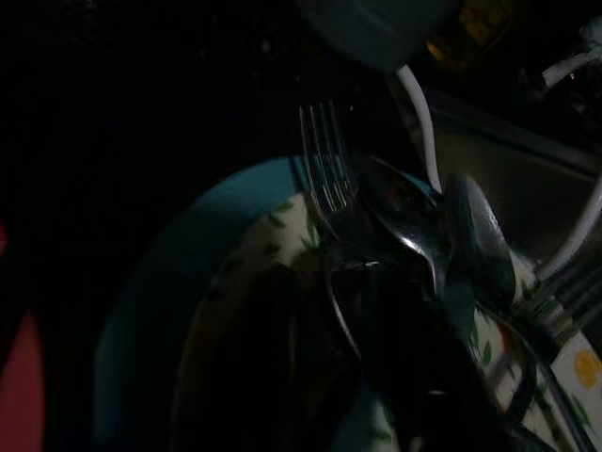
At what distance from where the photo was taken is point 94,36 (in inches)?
5.98

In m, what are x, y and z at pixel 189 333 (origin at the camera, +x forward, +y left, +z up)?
(0.097, 0.029, -0.027)

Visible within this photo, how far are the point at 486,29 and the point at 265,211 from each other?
31.7 cm

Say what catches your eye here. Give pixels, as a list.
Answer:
- fork (324, 169)
- spoon (404, 221)

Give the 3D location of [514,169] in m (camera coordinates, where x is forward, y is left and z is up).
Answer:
(0.426, -0.236, 0.063)

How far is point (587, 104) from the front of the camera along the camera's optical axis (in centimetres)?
46.2

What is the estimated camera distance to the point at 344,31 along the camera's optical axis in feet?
0.797

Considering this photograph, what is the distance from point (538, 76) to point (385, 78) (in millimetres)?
279

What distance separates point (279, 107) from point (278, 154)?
3.1cm

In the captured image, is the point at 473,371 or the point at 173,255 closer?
the point at 473,371

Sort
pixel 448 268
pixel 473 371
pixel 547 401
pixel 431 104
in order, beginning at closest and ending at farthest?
pixel 473 371
pixel 448 268
pixel 547 401
pixel 431 104

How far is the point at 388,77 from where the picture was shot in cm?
27.5

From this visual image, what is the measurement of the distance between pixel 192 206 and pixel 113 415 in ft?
0.186

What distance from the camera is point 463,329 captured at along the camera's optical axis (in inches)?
4.80

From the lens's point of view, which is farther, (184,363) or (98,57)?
(98,57)

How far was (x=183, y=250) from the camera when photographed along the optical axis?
0.351 ft

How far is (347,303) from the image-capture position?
96 millimetres

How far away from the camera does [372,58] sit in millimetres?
254
